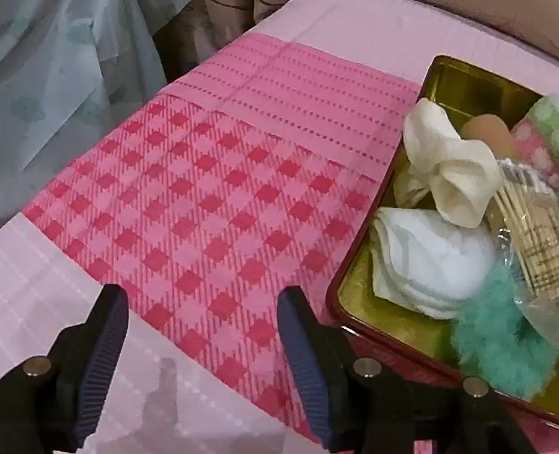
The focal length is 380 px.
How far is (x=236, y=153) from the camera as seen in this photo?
268mm

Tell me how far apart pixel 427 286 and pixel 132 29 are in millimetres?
735

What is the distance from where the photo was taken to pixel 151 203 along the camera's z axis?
24.1 cm

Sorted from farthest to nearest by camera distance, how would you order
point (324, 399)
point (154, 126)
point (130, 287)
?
point (154, 126) > point (130, 287) > point (324, 399)

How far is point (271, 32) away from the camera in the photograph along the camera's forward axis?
373mm

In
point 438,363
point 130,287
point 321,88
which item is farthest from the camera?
point 321,88

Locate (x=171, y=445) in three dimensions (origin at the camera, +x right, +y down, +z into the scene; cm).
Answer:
(-4.6, 10.9, 15.9)

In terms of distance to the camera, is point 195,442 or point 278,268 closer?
point 195,442

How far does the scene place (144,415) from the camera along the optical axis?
0.17 meters

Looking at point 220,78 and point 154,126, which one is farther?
point 220,78

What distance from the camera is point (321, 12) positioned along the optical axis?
0.40 metres

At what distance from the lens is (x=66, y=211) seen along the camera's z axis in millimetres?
235

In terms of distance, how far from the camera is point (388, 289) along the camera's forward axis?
184 mm

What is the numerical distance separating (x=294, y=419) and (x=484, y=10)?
48.1 cm

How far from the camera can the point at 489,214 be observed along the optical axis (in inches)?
7.15

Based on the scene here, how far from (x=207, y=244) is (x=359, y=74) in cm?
21.6

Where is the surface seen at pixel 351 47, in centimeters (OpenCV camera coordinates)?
(8.1, -17.9, 35.4)

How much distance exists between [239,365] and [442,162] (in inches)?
5.65

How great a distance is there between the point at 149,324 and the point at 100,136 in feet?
1.81

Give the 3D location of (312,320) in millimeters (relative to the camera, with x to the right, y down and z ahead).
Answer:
(10, 26, 104)

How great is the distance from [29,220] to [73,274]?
0.07 metres

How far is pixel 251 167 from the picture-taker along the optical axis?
0.26 m

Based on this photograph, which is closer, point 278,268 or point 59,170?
point 278,268
